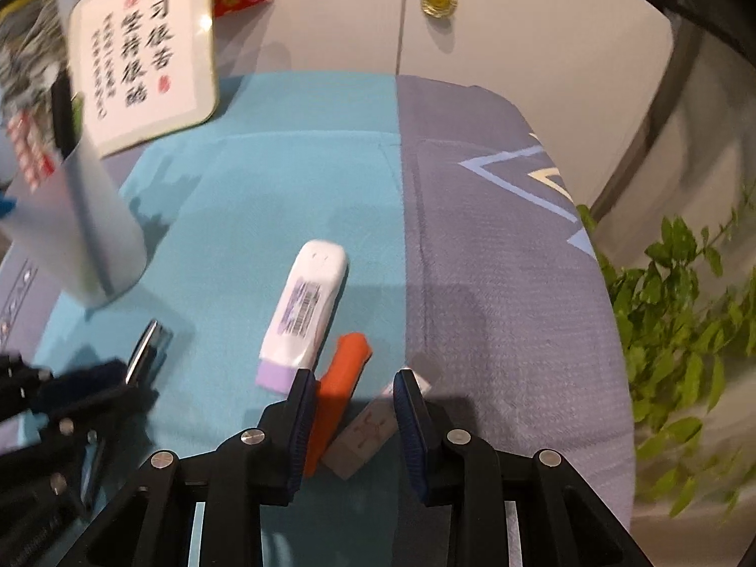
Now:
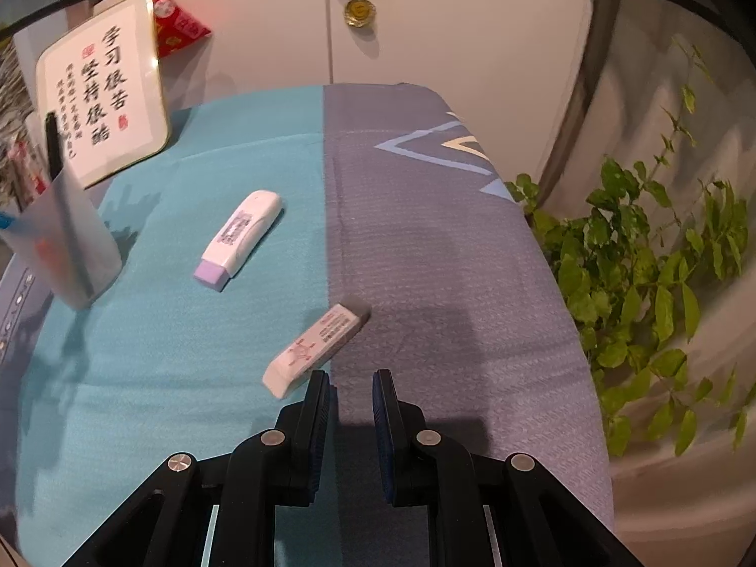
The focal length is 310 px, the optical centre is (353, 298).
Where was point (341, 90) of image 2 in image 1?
[414, 85]
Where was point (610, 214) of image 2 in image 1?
[666, 272]
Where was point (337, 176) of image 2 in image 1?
[416, 193]
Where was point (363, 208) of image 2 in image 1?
[447, 243]
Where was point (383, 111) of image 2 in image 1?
[463, 119]
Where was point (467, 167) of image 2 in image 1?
[553, 208]
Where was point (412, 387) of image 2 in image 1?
hidden
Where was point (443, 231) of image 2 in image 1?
[530, 288]
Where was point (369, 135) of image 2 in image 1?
[451, 147]
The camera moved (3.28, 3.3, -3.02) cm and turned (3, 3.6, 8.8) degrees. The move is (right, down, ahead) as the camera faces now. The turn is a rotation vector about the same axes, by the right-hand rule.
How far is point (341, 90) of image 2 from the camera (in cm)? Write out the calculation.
In image 1: (414, 85)
Lens distortion: too large to triangulate
Depth by eye ≈ 35.8 cm
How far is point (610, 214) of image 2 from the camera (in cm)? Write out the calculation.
In image 1: (666, 272)
Lens distortion: too large to triangulate
Depth by eye ≈ 32.1 cm
